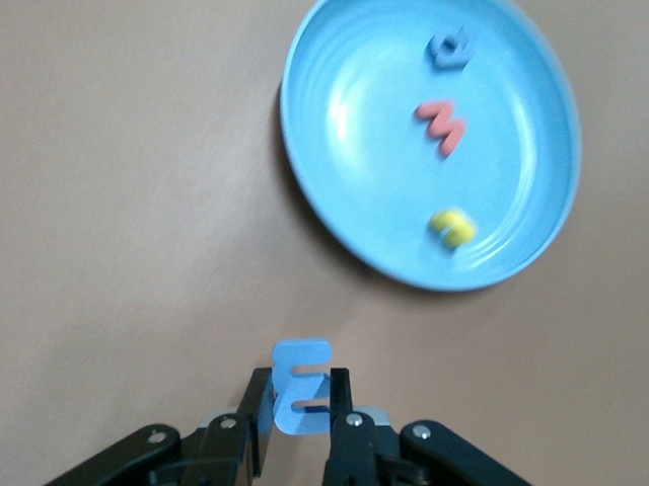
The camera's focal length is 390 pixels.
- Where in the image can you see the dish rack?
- I don't see a dish rack.
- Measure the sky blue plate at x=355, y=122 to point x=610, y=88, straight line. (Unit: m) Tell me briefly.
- Approximately 0.226 m.
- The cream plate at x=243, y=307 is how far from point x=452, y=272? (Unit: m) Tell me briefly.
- I don't see a cream plate.
